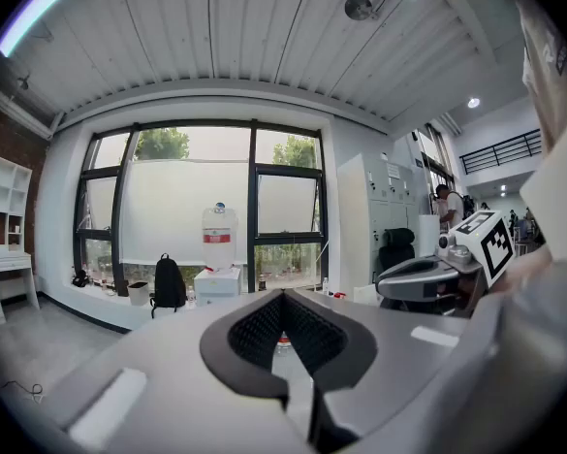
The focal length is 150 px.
Prompt: Along the viewing direction, how far away is point (x=307, y=187)? Give it in centimeters. Round it. Spell it out.
Response: one hundred ninety-one centimetres

Prompt: What's the distance to point (x=333, y=99) from the camera position? Give it in centimeters. Round it. Spell it out.
Response: one hundred fifty-six centimetres

Prompt: What's the z-distance of point (x=315, y=195) from the camera? Give it in centimeters. Round it. Spell it out.
Response: one hundred ninety-four centimetres

Prompt: Range to point (x=362, y=193)? Give it in centimeters. Round it. Spell it out.
Response: one hundred twenty-three centimetres

Prompt: Need depth of point (x=320, y=269) from the camera. Give it in centimeters. Round it. Spell it out.
Response: one hundred ninety-two centimetres

